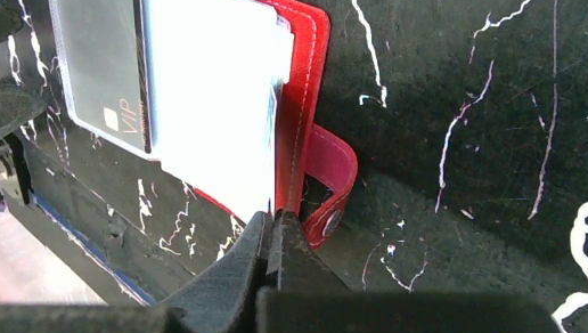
extra depth of point (8,193) over point (215,276): 35 cm
depth reading for point (511,122): 14 cm
point (366,83) distance to camera: 16 cm
point (487,89) camera distance: 14 cm
point (487,92) range from camera: 14 cm
sensor-to-point (511,186) distance: 14 cm
direct distance point (511,122)–point (8,193): 44 cm
